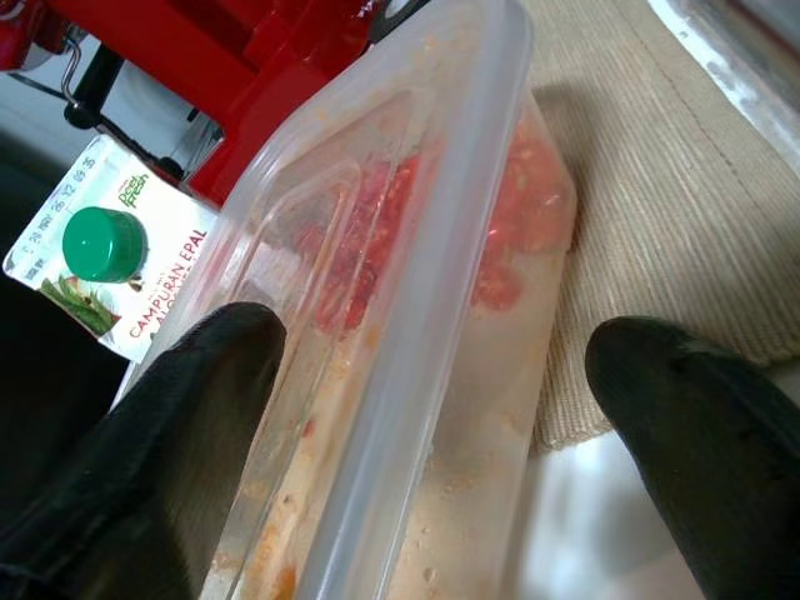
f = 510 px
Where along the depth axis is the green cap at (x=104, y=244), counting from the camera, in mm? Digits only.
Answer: 202
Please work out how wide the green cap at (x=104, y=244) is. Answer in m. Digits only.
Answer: 0.032
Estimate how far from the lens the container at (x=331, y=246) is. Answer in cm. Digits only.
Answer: 13.6
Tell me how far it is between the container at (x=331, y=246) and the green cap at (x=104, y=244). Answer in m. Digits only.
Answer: 0.120
